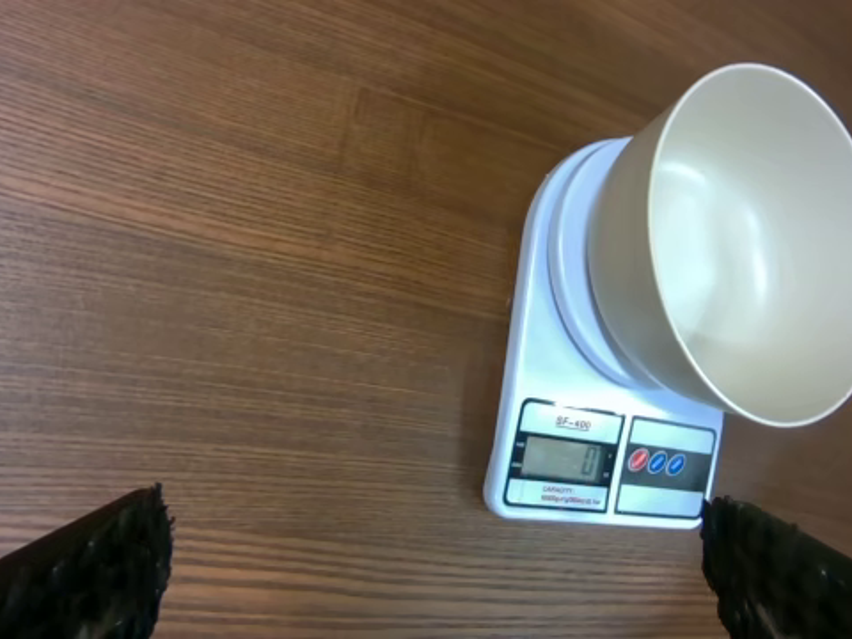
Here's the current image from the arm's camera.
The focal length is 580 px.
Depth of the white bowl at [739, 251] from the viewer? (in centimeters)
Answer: 33.5
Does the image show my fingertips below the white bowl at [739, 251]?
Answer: yes
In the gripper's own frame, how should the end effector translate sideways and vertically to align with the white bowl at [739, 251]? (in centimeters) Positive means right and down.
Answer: 16.9, 3.8
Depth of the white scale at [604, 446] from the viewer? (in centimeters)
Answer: 31.2
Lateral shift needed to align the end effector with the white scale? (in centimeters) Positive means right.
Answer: 8.4
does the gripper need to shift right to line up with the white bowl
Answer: yes
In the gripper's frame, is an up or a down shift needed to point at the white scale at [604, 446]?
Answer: down
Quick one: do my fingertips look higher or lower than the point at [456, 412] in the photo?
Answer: lower
